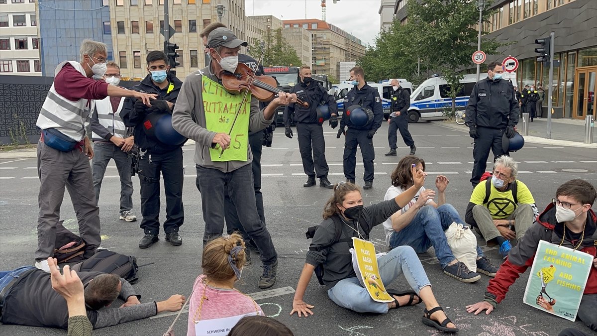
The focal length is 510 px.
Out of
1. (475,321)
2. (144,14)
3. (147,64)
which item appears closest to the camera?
(475,321)

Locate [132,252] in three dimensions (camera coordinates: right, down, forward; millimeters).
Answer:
(-1832, 926, 5617)

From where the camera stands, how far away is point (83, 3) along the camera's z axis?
75.6m

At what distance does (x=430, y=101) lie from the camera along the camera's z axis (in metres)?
28.0

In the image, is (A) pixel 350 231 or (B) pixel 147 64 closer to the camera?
(A) pixel 350 231

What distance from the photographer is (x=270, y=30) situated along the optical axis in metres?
68.7

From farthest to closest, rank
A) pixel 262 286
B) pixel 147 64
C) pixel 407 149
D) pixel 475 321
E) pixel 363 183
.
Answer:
pixel 407 149, pixel 363 183, pixel 147 64, pixel 262 286, pixel 475 321

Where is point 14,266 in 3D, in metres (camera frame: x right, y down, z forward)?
(-2.89, 1.00, 5.20)

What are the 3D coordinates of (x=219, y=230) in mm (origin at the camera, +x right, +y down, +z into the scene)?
(-697, 554, 4508)

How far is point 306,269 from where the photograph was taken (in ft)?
12.6

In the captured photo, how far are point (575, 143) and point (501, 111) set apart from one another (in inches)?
371

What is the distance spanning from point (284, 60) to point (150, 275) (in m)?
61.7

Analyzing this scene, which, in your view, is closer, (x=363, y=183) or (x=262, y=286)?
(x=262, y=286)

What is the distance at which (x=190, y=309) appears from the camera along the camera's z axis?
3025mm

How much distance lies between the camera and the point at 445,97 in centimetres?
2798

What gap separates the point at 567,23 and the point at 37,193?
26.4 meters

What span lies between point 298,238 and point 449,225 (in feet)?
6.29

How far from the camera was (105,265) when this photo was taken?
173 inches

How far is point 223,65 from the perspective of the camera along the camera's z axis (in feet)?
14.1

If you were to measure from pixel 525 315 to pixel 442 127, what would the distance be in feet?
69.8

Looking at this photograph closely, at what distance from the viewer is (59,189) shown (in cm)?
483

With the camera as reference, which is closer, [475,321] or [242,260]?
[242,260]

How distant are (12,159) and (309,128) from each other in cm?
1047
